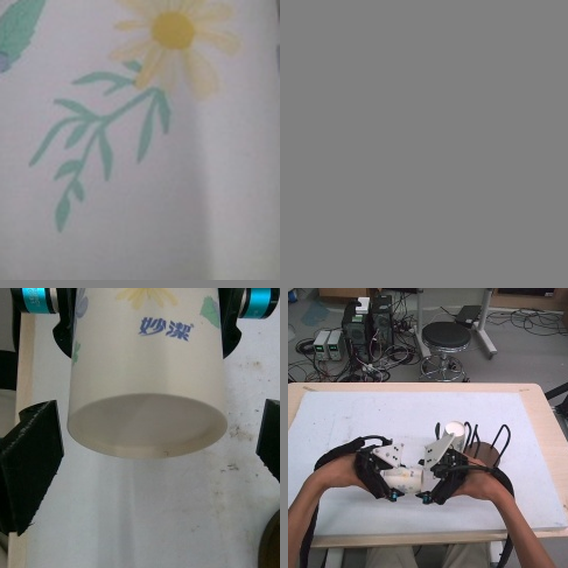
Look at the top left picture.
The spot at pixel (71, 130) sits 6.8 centimetres from the camera.
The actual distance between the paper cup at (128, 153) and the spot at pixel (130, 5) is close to 2.4 centimetres.
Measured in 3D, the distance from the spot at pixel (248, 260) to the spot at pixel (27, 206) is 3.3 centimetres.
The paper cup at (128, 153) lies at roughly 6.8 centimetres from the camera.
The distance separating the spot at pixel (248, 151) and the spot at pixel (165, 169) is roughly 1.4 centimetres.
